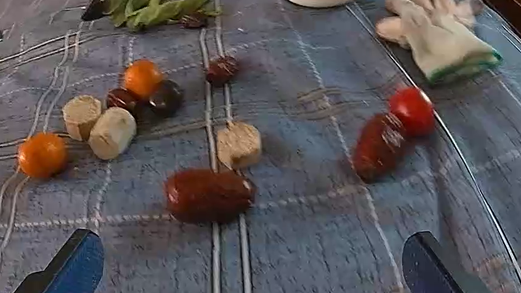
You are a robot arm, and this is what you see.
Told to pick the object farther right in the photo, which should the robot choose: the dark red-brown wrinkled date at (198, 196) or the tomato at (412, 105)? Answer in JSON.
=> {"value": "the tomato"}
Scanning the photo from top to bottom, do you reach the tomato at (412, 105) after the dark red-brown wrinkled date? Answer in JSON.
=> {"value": "no"}
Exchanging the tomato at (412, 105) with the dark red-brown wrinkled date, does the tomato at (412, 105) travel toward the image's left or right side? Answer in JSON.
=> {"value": "left"}
